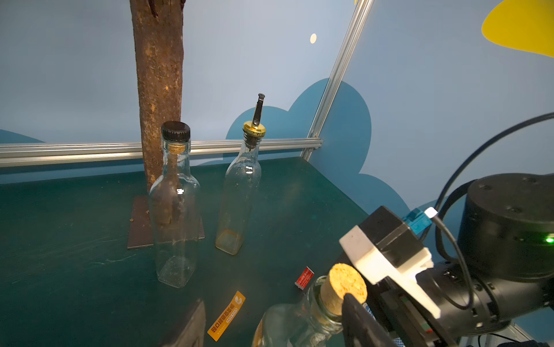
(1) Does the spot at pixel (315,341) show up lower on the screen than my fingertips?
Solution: Yes
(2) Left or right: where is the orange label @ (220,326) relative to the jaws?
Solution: Left
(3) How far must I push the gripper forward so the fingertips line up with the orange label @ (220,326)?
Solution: 12.6cm
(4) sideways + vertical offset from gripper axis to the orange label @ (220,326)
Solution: Left by 8.6cm, down by 24.1cm
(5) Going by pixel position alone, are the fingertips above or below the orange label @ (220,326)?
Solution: Above
